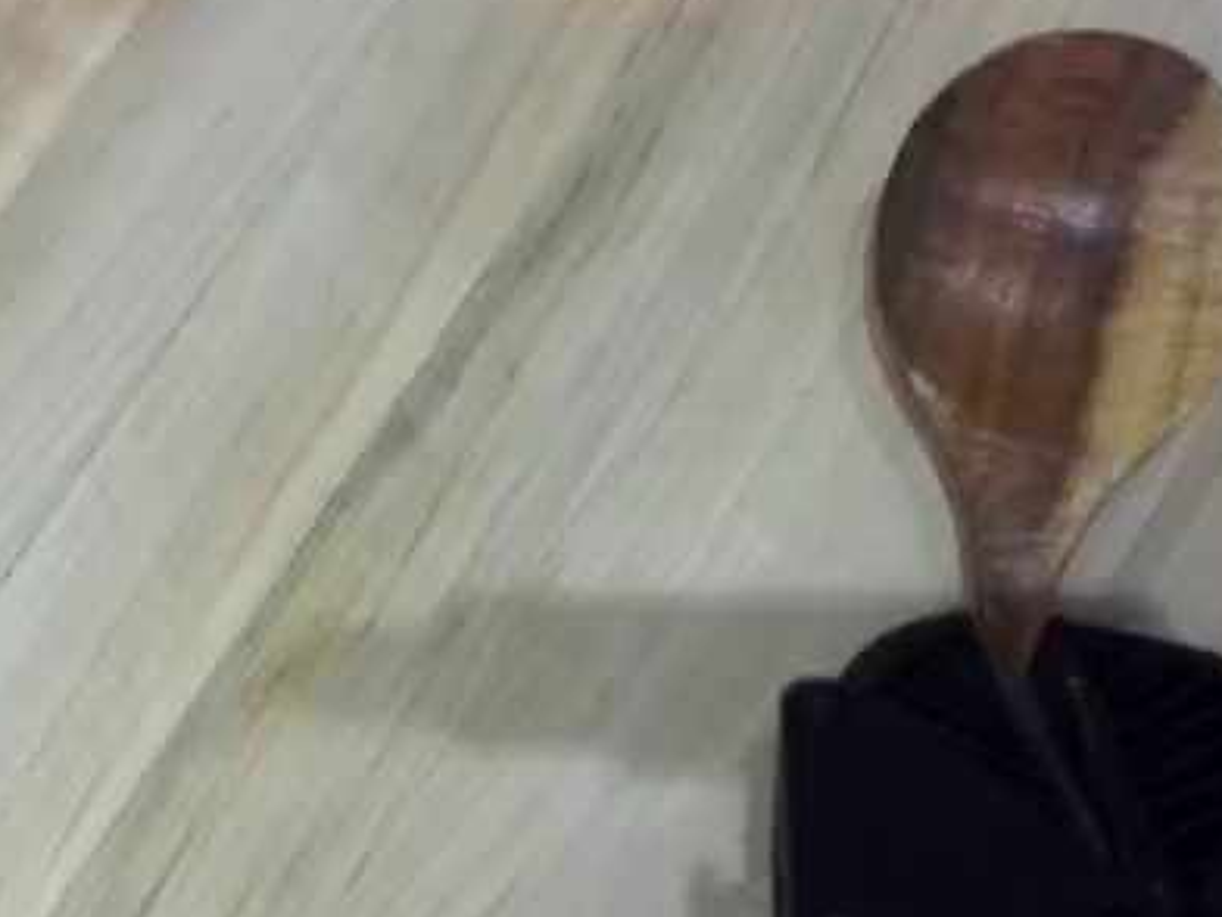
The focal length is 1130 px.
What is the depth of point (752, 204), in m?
0.228
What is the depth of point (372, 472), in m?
0.225
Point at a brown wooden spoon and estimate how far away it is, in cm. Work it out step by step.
Position in the image: (1070, 226)
Edge pixels: (876, 220), (1173, 420)
Size in the image = √((1173 - 876)² + (420 - 220)²) = 358 px
Real size ≈ 5.9 cm
Distance = focal length · real size / size in the image = 1130 · 5.9 / 358 = 18.6 cm
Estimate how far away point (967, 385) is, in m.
0.189
